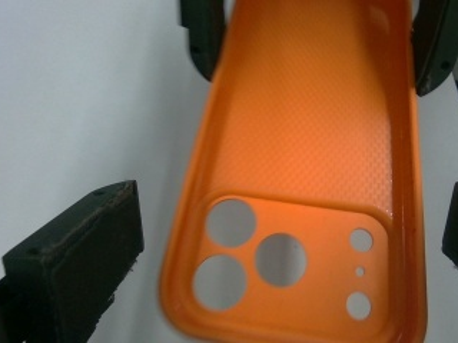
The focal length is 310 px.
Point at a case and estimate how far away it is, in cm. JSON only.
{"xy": [305, 120], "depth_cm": 12.1}
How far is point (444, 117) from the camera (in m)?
0.232
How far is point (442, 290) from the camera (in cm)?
18.4
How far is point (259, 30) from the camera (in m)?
0.139
